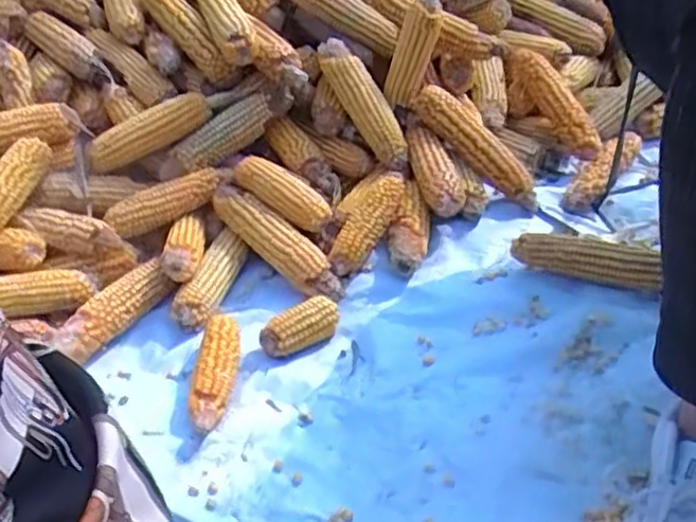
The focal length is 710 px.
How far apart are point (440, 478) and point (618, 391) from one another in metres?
0.198

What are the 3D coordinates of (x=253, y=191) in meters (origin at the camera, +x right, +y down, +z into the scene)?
(-0.114, -0.084, 0.856)

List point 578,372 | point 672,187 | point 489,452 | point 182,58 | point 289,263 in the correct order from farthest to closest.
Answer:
1. point 182,58
2. point 289,263
3. point 578,372
4. point 489,452
5. point 672,187

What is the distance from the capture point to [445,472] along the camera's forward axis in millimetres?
607

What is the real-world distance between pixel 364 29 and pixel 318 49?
0.222 feet

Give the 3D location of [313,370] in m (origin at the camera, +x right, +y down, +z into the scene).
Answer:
(-0.037, 0.115, 0.748)

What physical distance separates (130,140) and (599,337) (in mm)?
595

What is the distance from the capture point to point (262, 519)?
634 millimetres

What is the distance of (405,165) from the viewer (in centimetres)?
88.8

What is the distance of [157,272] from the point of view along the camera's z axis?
82.2cm

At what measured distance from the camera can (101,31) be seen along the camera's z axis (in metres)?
0.929

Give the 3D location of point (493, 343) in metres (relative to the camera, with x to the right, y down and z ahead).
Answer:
(0.152, 0.086, 0.740)

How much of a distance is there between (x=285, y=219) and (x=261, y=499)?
1.099 ft

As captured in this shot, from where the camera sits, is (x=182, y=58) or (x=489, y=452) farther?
(x=182, y=58)

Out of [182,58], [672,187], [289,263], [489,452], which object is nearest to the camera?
[672,187]

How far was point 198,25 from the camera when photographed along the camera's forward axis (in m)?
0.886

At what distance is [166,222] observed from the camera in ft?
2.858

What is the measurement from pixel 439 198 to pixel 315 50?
25.1 cm

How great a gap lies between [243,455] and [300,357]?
0.407 feet

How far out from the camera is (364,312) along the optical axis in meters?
0.790

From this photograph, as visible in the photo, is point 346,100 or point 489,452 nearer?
point 489,452

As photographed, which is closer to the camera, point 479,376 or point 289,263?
point 479,376

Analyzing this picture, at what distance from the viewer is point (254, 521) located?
24.93 inches
